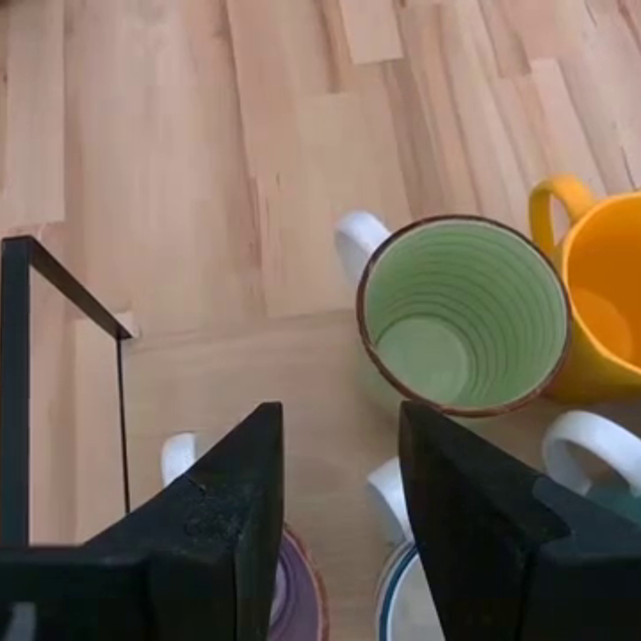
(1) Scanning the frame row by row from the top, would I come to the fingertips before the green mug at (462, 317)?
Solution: no
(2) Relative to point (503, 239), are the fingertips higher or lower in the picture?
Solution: lower
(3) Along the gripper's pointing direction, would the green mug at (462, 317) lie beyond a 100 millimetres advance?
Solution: yes
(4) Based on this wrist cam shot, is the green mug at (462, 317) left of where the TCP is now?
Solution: no
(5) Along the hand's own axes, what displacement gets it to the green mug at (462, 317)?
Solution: 83 millimetres to the right / 53 millimetres down / 206 millimetres forward
